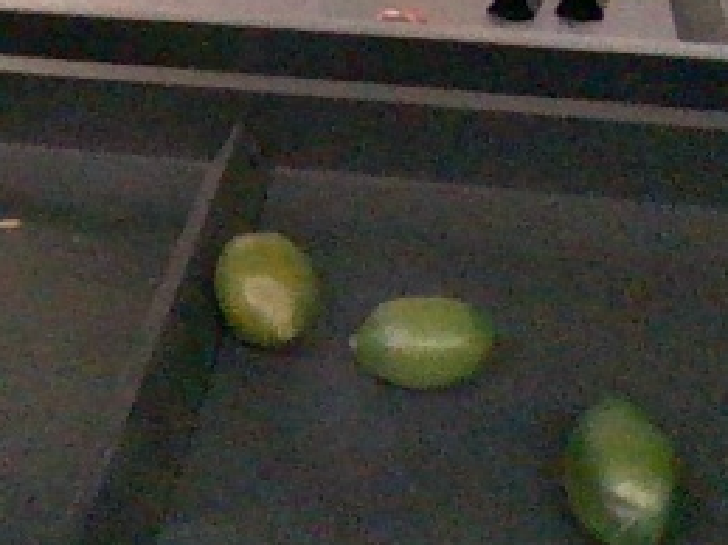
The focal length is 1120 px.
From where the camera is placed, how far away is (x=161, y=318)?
658mm

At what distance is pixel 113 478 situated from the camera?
0.573 metres

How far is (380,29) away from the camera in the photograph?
0.957m

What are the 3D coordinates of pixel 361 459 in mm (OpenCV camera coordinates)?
(-3, 109, 667)

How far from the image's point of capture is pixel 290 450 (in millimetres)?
668

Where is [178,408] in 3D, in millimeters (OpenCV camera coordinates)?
(-110, 80, 659)

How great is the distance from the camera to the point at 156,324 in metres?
0.656

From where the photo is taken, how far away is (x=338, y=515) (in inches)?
25.00

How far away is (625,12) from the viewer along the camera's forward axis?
1174 millimetres

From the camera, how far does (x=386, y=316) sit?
0.712 meters

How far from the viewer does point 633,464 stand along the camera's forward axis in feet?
2.031

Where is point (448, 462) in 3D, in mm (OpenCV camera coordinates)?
(47, 110, 670)
